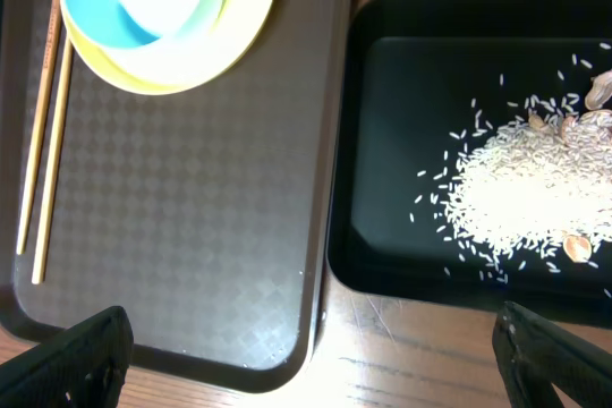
- the round yellow plate at (x=234, y=47) from fingertips, gripper axes: left by 56 millimeters, up by 63 millimeters and forward by 233 millimeters
- gripper aim correction toward the black tray at (x=430, y=49): right by 87 millimeters and up by 62 millimeters
- the brown tray at (x=190, y=204) lateral displacement from the jaws: left by 93 millimeters
- forward gap from the jaw tips along the gripper's axis to the brown tray at (x=190, y=204): 197 millimeters
